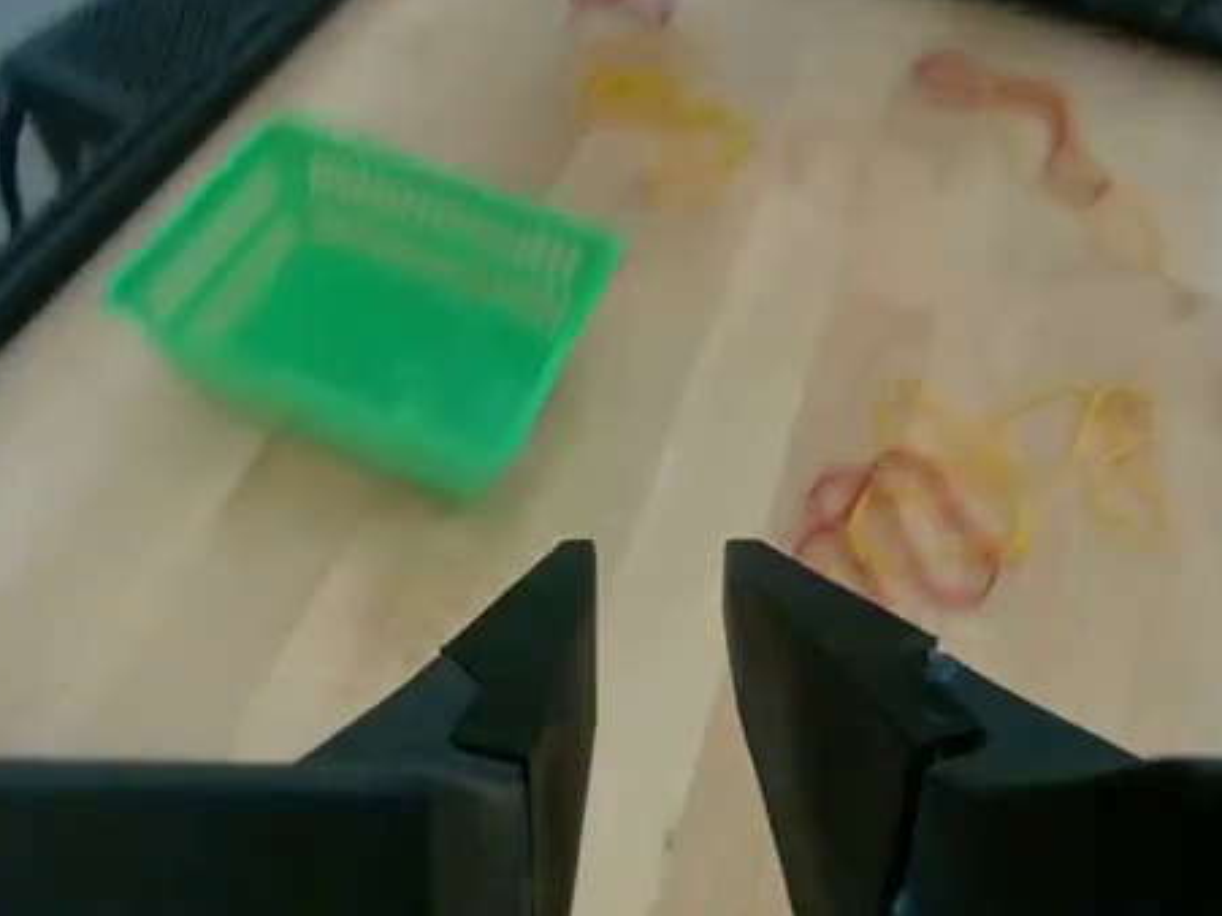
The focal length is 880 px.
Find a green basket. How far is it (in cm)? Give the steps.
Position in the image: (367, 294)
Edges: (297, 427), (415, 159)
Size in pixels = √((415 - 297)² + (427 - 159)²) = 293 px
Physical size ≈ 11.3 cm
Distance = focal length × physical size / size in pixels = 880 × 11.3 / 293 = 33.9 cm
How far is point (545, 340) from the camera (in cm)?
36.4
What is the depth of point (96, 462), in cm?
32.0
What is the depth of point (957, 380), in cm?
38.2
